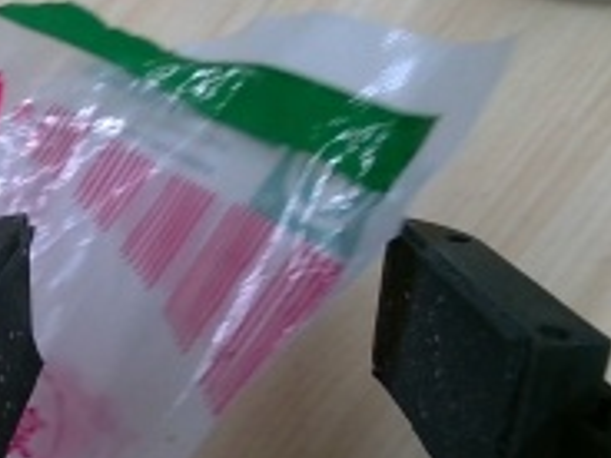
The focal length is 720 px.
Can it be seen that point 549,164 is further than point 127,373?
Yes

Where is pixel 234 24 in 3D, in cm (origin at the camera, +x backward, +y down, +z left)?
(-17.0, -4.7, 1.7)

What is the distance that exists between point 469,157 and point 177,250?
0.070 m

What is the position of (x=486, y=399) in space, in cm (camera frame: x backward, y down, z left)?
(-8.1, 1.8, -1.9)

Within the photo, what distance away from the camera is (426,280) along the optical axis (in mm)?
93

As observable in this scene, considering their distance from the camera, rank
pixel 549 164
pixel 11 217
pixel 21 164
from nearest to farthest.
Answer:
pixel 11 217, pixel 21 164, pixel 549 164

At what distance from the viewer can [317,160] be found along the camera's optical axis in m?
0.105

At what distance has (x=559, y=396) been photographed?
76 millimetres

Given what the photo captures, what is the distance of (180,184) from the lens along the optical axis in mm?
111

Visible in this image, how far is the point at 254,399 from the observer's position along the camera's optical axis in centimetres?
13.4

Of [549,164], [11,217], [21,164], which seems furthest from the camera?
[549,164]

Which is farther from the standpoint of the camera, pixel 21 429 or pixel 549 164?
pixel 549 164

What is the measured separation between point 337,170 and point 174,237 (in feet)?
0.084

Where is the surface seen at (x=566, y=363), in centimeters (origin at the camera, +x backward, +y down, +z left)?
(-7.5, 1.3, -2.5)

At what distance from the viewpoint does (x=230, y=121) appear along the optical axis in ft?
0.371

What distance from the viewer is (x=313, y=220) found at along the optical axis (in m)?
0.102

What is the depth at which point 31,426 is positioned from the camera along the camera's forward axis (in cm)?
9.9

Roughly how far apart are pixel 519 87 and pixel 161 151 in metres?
0.080

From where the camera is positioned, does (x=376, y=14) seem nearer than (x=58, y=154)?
No

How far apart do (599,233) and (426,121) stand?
5.9 centimetres

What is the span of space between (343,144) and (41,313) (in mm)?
52

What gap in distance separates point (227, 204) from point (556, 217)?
6.9 centimetres

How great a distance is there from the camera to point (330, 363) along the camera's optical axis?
5.36 inches
